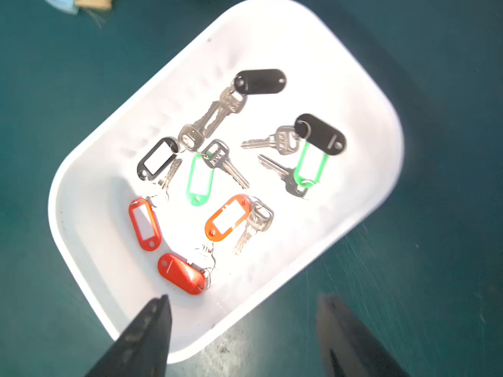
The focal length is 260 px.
Input: Which answer, right or left, is the mistaken side of the gripper where the green tag at 202,173 sits in the camera view?
Output: Right
Input: Assuming the lens faces north, is the silver key at 214,154 east or west of the black tag at 322,135?
Output: West
Input: Looking through the wrist camera, on which side of the gripper would you find the green tag at 202,173: right or left?
Output: Left
Input: To shift the view from the silver key at 214,154 toward the black tag at 322,135, should the camera pan right or left?
Output: Right
